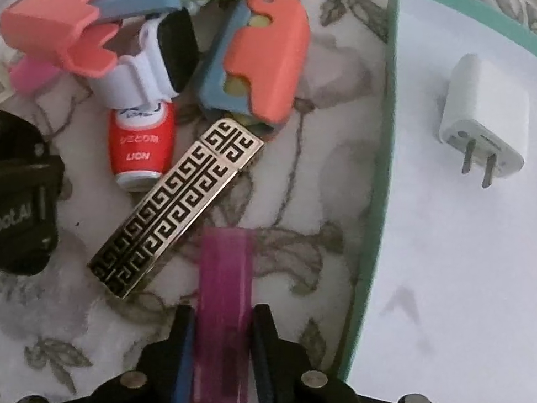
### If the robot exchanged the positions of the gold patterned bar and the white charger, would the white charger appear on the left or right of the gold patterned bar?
left

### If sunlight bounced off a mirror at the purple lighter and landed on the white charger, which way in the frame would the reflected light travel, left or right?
right

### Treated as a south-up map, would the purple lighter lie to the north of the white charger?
yes

